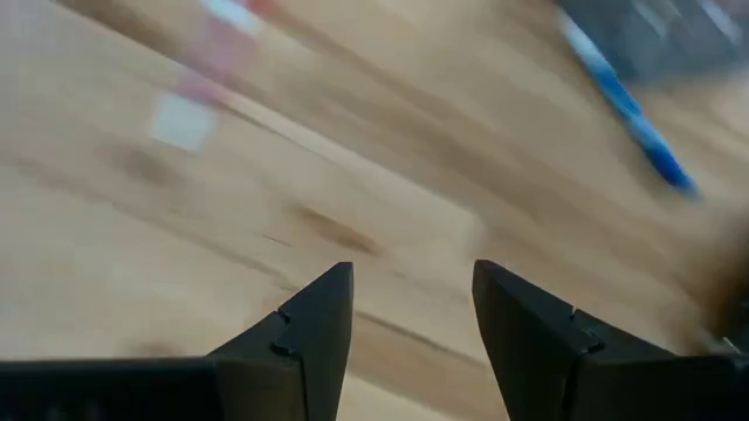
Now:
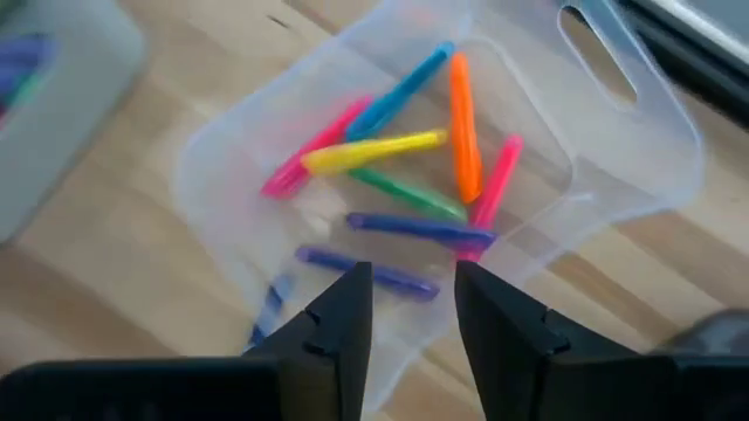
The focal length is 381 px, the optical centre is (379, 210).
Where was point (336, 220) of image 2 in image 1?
out of view
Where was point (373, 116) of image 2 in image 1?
out of view
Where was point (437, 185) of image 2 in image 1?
out of view
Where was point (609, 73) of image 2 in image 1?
out of view
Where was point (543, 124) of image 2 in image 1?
out of view
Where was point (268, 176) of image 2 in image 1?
out of view
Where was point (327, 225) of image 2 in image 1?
out of view
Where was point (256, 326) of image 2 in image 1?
out of view
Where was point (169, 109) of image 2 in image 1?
out of view
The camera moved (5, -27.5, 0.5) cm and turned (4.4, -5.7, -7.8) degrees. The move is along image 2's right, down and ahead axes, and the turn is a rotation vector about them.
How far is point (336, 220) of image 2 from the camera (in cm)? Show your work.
Match in image 1: out of view, so can't triangulate
Depth ≈ 23.2 cm
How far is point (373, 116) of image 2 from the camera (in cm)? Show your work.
Match in image 1: out of view, so can't triangulate
Depth ≈ 21.9 cm
